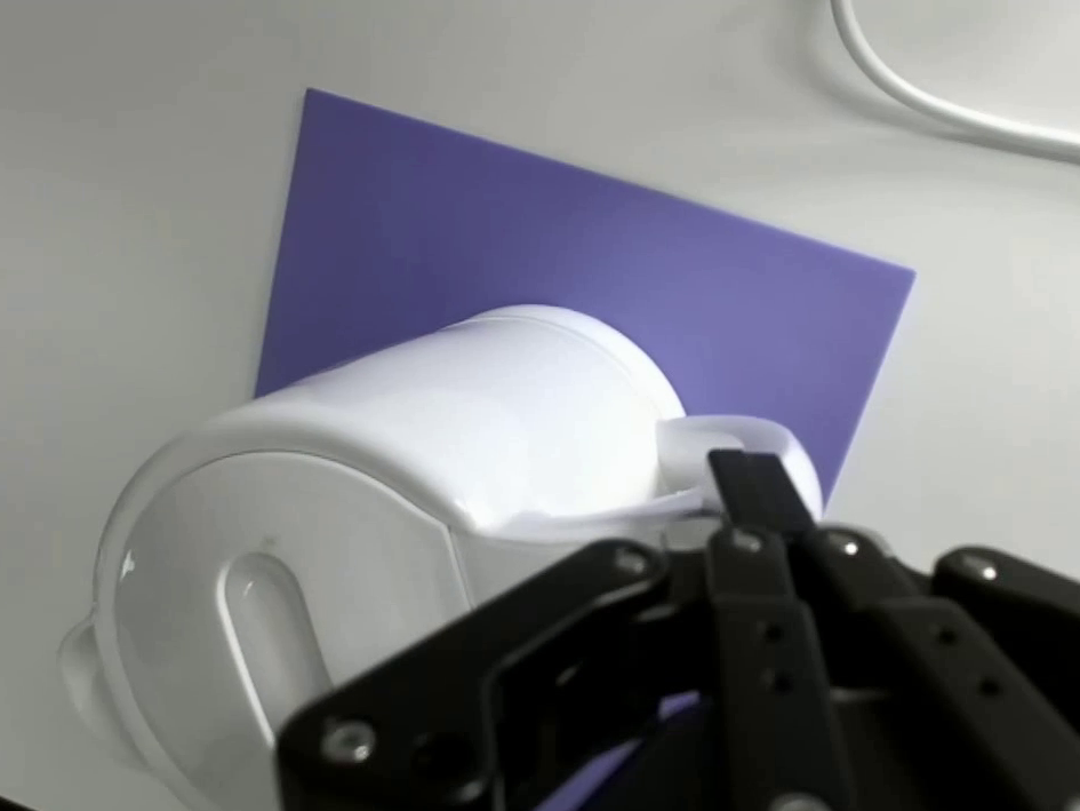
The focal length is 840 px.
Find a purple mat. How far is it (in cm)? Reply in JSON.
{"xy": [569, 217], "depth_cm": 34.1}
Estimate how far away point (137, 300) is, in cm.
40.4
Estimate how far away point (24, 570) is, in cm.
46.2
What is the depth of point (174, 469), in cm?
19.5
